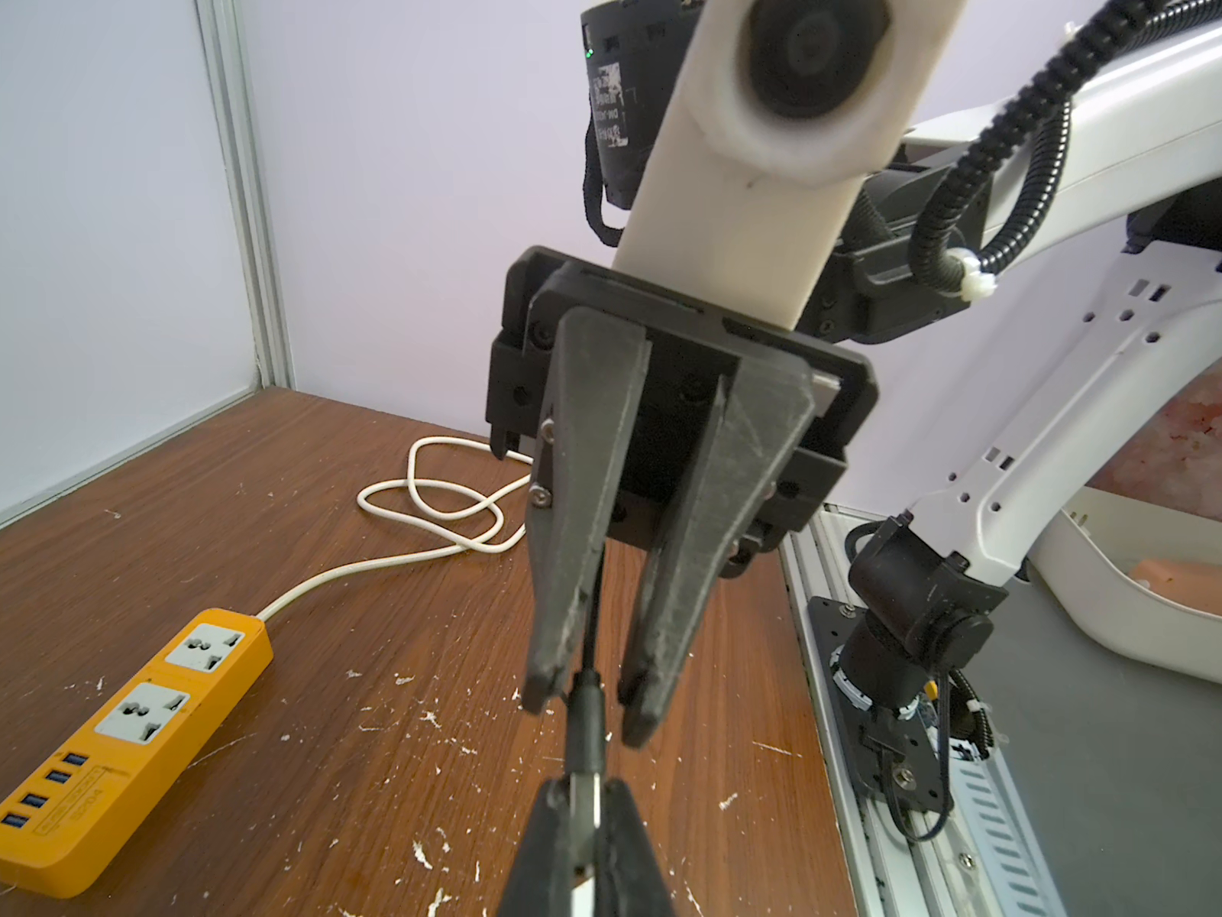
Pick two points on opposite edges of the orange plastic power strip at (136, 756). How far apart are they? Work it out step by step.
True span ≈ 5.9 cm
Opposite edges: (95, 714), (167, 789)
Span in the image = √((167 − 95)² + (789 − 714)²) = 104 px
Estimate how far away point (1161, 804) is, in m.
0.396
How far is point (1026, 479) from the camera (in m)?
0.330
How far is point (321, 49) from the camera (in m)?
0.535
